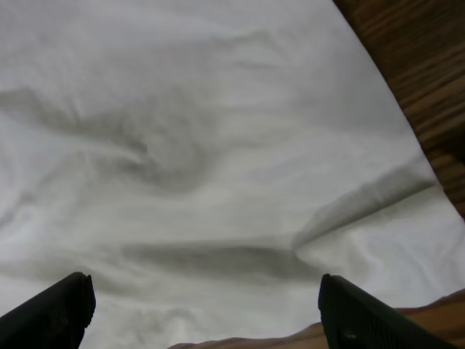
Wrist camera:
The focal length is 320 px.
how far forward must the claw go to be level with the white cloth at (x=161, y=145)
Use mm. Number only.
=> 91
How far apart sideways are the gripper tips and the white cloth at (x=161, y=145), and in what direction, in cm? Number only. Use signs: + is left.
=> 2.5
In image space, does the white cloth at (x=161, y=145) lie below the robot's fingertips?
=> no
